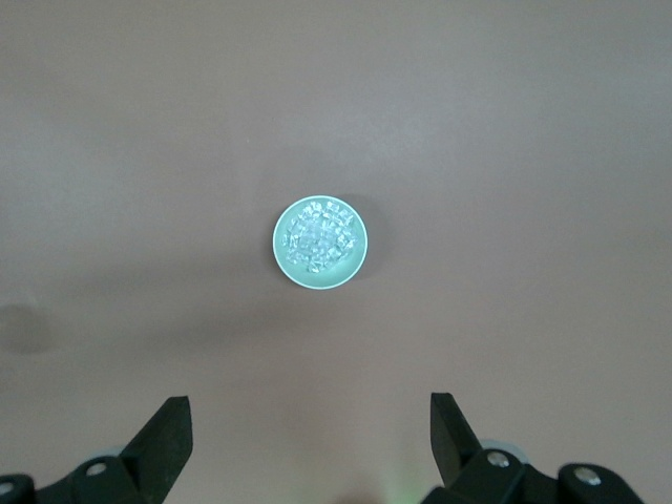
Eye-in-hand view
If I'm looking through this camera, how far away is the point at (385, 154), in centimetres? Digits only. 61.3
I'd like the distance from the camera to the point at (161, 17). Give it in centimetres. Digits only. 57.1
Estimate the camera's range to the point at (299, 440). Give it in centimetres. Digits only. 69.1
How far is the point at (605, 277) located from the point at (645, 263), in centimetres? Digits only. 6.8
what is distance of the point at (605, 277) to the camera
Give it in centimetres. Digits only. 65.6
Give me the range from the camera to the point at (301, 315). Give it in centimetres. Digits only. 65.3
